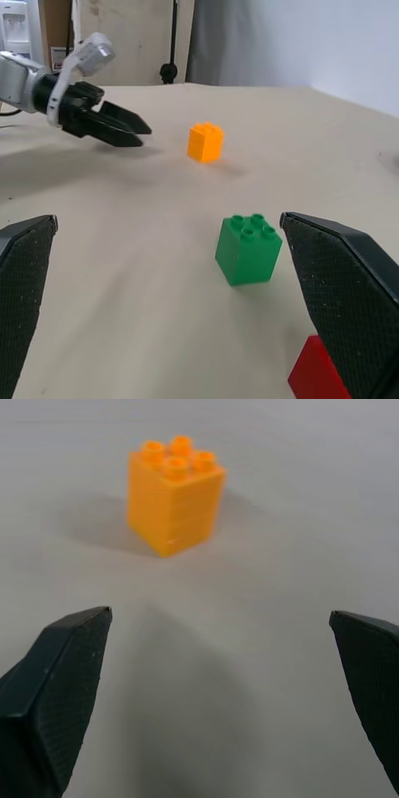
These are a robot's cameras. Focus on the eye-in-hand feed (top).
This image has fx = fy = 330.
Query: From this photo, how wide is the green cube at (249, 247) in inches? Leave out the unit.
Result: 1.9
